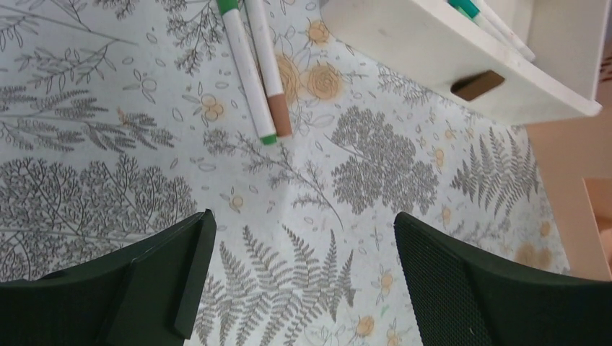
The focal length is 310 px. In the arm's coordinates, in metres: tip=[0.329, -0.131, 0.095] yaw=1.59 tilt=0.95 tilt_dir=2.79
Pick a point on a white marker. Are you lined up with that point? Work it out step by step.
White marker: at (241, 52)
Spot straight below the gripper: (251, 201)
Gap right in the image ≈ -0.011 m
Gap up in the image ≈ 0.101 m
Image right, in the arm's axes = (cos(yaw), sin(yaw)) = (cos(1.59), sin(1.59)) = (-0.019, 1.000)
Image up, in the arm's axes = (-sin(yaw), cos(yaw)) = (-1.000, -0.019)
Move = gap right × image right + gap up × image up = -0.011 × (-0.019, 1.000) + 0.101 × (-1.000, -0.019) = (-0.101, -0.013) m
Goal = tip + move = (0.329, -0.131) + (-0.101, -0.013) = (0.228, -0.144) m
Length of the move = √((-0.101)² + (-0.013)²) = 0.102 m
Lined up (within 0.02 m)? 0.102 ≥ 0.02, so no
